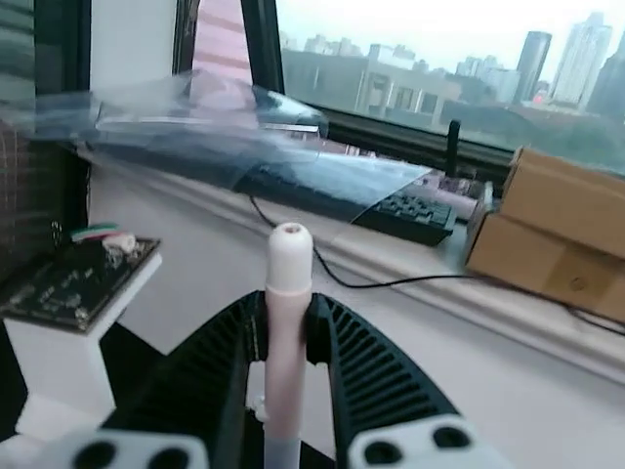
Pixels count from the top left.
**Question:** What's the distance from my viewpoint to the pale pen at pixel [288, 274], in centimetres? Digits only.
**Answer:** 12.5

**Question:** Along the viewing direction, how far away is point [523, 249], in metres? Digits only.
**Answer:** 0.327

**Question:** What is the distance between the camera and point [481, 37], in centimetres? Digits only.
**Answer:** 63.3

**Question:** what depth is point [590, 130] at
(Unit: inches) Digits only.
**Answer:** 23.9

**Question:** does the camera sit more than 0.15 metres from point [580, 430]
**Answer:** Yep

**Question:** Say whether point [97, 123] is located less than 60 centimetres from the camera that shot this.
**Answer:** Yep

